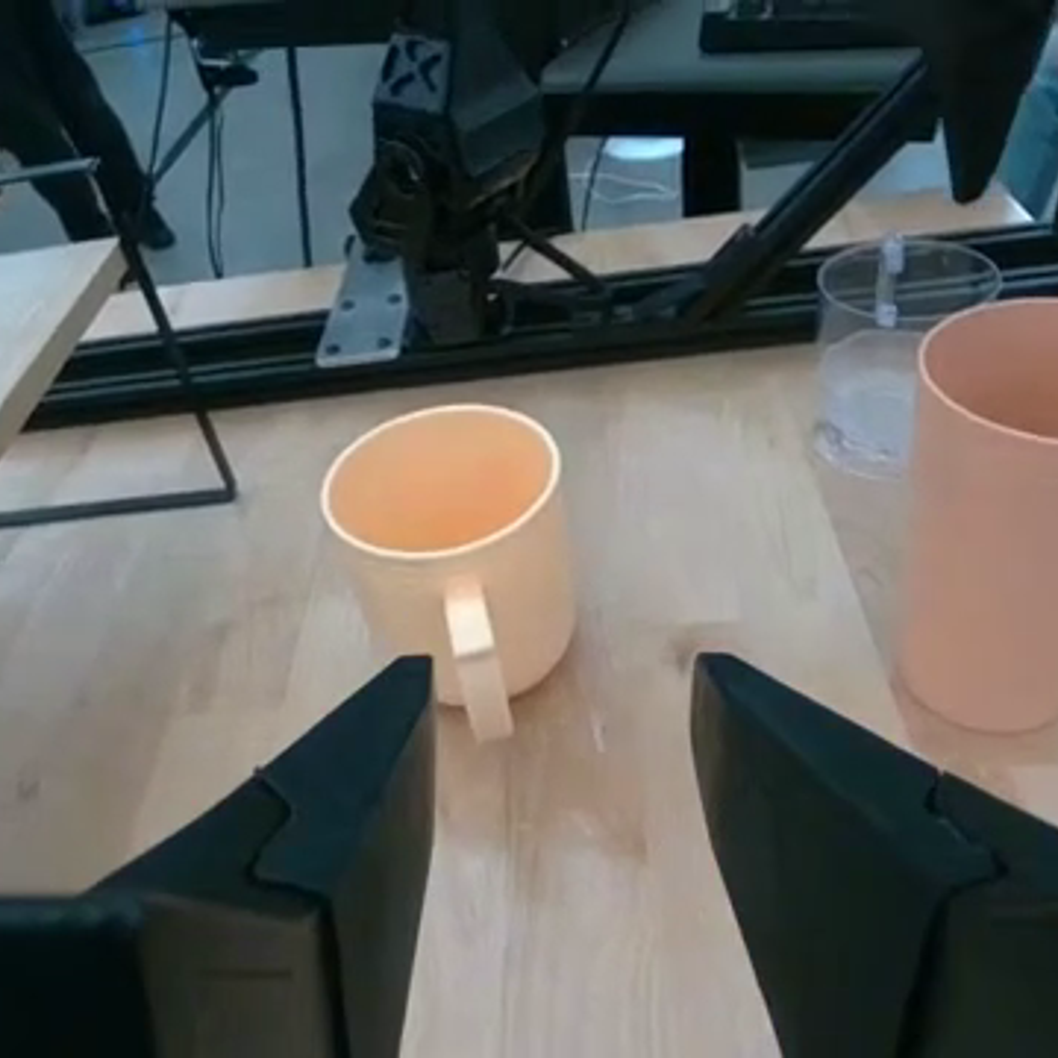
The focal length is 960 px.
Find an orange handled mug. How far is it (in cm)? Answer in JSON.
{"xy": [445, 504], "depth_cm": 38.0}
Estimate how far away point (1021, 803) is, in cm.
30.5
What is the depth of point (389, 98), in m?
0.46
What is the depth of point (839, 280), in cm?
43.7
